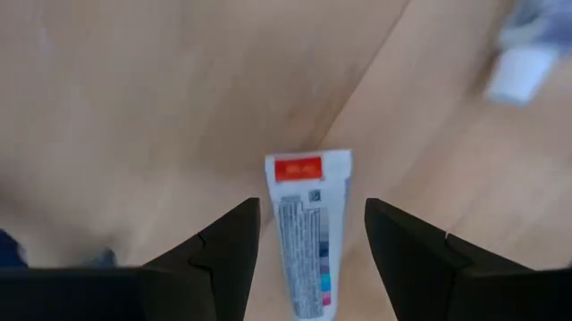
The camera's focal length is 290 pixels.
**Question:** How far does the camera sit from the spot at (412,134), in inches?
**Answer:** ~5.4 inches

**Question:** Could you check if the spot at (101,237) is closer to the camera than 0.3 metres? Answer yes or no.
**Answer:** yes

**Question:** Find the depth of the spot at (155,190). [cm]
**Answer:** ~12.4 centimetres

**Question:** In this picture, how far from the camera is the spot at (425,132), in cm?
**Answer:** ~13.9 centimetres

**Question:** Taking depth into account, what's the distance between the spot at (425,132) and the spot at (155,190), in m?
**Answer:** ~0.127 metres

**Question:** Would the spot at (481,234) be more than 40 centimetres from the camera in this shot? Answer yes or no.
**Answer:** no

